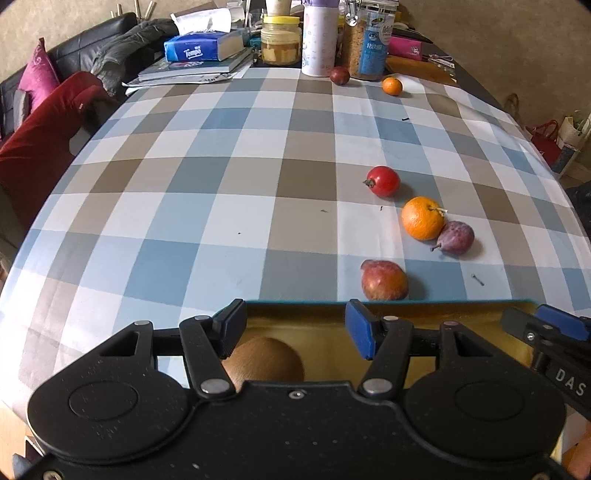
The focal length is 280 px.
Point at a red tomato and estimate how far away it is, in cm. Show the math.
Location: (383, 181)
Edge pixels: (371, 169), (395, 193)
Span in pixels = sqrt((395 - 371)**2 + (193 - 169)**2) = 34 px
Actual span ~ 3.5 cm
Depth = focal length * actual span / span in pixels = 280 * 3.5 / 34 = 28.8 cm
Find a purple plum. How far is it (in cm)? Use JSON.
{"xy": [456, 237], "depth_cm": 22.4}
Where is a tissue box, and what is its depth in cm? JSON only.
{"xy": [201, 46], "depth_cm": 45.5}
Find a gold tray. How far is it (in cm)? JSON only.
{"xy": [318, 325], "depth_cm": 20.1}
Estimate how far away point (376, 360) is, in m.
0.071
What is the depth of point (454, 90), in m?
0.466
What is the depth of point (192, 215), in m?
0.264
